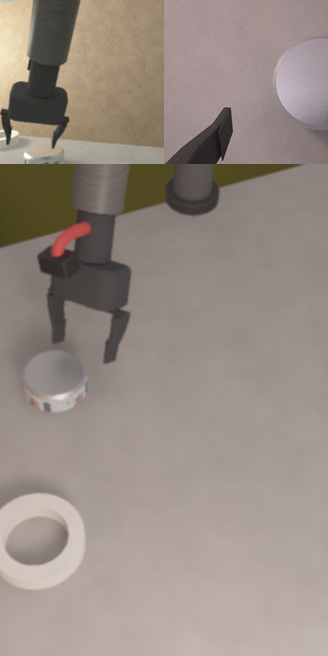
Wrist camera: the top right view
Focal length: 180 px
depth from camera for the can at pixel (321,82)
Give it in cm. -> Depth: 15.4 centimeters.
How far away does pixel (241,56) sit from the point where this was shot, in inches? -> Depth: 8.7 inches.
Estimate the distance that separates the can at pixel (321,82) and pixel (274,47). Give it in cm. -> Somewhere around 7.5 centimeters.
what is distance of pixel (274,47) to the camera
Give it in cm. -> That's 20.9 centimeters.
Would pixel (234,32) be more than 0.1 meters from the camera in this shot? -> Yes.
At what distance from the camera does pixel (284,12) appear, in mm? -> Somewhere near 211 millimeters.
